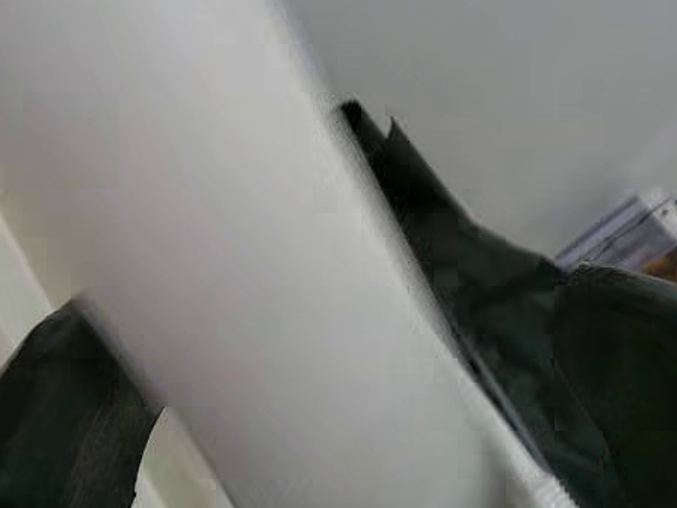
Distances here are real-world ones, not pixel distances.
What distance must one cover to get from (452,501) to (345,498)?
13mm

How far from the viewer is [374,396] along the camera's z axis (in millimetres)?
68

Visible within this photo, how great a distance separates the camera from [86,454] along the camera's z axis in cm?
6.4

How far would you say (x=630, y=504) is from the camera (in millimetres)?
77

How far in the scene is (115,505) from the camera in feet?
0.233

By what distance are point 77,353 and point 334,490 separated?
33 mm

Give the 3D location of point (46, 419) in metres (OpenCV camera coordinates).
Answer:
(-0.030, 0.017, 0.062)

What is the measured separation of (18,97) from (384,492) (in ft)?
0.214

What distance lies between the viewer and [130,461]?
74 mm

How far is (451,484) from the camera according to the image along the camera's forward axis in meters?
0.073

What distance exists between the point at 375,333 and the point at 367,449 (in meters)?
0.013

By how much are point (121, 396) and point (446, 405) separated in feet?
0.127

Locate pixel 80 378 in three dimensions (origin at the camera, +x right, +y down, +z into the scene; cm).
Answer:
(-2.9, 1.4, 6.7)

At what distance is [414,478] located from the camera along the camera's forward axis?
0.071m

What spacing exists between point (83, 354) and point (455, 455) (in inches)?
1.79

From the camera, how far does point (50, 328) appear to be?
0.234 ft

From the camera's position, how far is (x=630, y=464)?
78mm

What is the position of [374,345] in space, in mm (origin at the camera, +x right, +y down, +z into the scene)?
(4, 10, 68)
